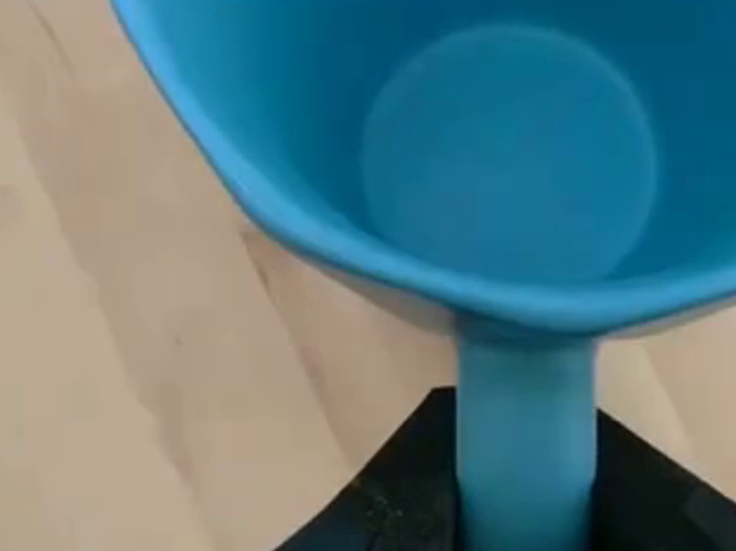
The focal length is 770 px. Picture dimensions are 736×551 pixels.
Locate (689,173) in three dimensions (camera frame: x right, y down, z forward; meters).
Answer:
(0.056, -0.018, 0.128)

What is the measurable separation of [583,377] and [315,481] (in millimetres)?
150

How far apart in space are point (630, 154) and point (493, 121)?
0.027 metres

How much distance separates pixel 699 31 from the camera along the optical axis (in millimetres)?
122

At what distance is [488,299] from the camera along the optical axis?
2.57 inches

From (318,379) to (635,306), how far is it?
6.52 inches

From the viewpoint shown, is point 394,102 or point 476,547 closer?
point 476,547

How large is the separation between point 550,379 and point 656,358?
14.7cm

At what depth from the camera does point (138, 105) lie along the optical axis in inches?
9.14

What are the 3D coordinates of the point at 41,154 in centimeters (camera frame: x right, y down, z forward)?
(-9.5, -3.5, 23.3)

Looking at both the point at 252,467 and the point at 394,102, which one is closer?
the point at 394,102

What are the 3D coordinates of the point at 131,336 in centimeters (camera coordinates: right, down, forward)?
(-6.8, 1.8, 22.8)

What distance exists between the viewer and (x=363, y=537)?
2.53 inches

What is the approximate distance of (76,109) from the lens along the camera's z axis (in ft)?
0.766

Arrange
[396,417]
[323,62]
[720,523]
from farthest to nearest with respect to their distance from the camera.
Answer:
1. [396,417]
2. [323,62]
3. [720,523]

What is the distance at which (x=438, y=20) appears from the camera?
14.6cm

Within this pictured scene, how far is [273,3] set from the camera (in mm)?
113

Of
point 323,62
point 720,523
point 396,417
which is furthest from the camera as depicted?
point 396,417

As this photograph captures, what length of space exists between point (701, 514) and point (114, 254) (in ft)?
0.640

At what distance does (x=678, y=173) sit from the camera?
0.133 meters

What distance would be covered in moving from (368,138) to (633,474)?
3.68 inches

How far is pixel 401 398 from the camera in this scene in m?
0.220

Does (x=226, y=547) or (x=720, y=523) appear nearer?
(x=720, y=523)
